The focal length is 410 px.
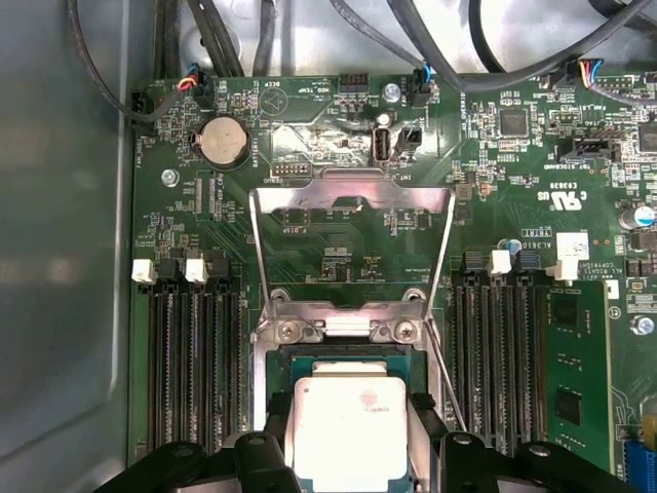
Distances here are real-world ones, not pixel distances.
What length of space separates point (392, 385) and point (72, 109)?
0.493ft

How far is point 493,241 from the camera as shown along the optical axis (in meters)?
0.168

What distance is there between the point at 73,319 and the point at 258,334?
65 mm

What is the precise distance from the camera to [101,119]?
154 millimetres

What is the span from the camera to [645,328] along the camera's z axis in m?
0.163

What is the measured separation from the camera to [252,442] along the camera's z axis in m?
0.109

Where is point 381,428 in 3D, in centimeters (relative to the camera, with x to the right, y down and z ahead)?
(2.1, 6.7, 15.4)

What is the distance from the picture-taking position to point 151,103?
0.562 ft

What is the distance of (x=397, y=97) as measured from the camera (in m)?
0.172

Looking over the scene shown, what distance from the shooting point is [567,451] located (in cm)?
10.6

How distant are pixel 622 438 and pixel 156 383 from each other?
0.189 m

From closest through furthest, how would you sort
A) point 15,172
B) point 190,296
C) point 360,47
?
point 15,172, point 190,296, point 360,47

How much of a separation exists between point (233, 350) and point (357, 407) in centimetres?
5.4

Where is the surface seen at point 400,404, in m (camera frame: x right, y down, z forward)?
(0.028, 0.058, 0.154)

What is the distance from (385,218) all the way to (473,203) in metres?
0.037

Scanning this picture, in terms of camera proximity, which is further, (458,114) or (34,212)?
(458,114)

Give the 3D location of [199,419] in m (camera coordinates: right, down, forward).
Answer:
(-0.051, 0.068, 0.164)

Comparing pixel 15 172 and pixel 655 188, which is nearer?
pixel 15 172

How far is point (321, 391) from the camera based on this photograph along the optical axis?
6.07 inches

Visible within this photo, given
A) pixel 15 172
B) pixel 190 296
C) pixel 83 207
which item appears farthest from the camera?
pixel 190 296

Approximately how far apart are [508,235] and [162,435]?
16.4 centimetres

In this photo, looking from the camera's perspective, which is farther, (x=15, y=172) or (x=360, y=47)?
(x=360, y=47)

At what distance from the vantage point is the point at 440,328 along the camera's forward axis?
0.165 m
